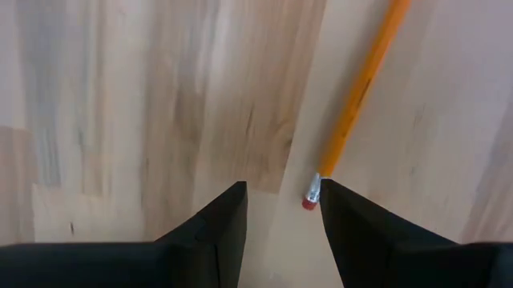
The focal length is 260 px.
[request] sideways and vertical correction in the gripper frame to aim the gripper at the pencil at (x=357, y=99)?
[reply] 3.4 cm to the right / 3.5 cm up
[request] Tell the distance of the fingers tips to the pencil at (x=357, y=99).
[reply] 5.4 cm
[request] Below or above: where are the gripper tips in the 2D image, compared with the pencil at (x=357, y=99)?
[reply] below
